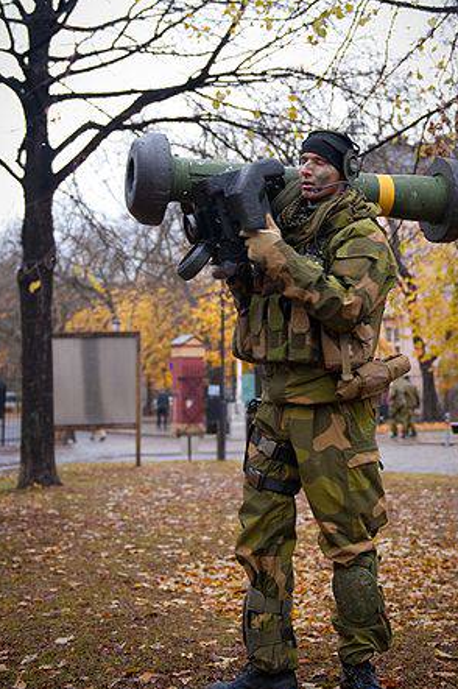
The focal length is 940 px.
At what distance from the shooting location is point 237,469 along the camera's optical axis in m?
15.6

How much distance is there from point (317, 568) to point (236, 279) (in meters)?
3.79

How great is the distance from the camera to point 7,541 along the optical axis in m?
7.93

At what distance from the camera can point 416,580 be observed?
649 cm

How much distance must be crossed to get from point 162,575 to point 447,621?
216 centimetres

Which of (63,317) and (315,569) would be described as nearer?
(315,569)

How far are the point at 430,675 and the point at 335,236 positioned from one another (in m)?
2.02

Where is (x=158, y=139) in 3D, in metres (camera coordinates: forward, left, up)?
(3.91, 0.29, 0.85)

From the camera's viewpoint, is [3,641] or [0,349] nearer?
[3,641]

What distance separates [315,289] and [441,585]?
354 cm

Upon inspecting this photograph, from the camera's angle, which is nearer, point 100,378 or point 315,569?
point 315,569

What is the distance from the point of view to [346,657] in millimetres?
3708

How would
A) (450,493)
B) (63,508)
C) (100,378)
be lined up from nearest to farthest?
1. (63,508)
2. (450,493)
3. (100,378)

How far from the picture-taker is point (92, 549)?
764cm

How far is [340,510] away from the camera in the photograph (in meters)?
3.66

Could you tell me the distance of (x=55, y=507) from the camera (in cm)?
1013

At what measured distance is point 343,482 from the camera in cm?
366

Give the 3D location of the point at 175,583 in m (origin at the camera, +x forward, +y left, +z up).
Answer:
(6.38, 0.36, -1.61)

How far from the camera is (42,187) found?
12.2m

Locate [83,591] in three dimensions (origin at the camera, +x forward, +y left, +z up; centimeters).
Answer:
(606, 93, -158)

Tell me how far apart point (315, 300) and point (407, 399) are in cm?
2220

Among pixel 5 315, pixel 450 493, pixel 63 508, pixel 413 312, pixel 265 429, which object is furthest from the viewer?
pixel 5 315

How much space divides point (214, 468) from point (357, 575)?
12.3m
